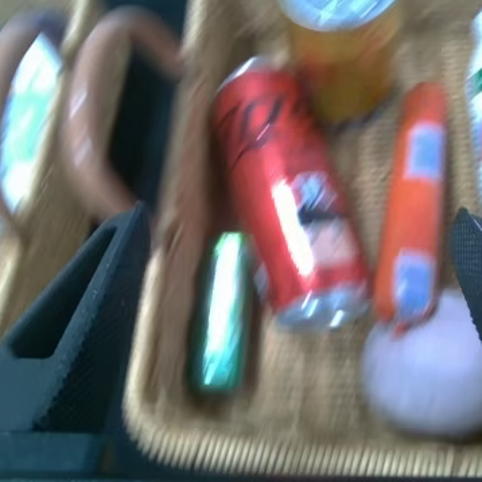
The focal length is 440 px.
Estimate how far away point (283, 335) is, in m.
0.254
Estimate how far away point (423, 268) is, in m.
0.205
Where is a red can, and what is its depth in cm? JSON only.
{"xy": [288, 199], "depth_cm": 22.3}
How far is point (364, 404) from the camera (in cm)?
23.7
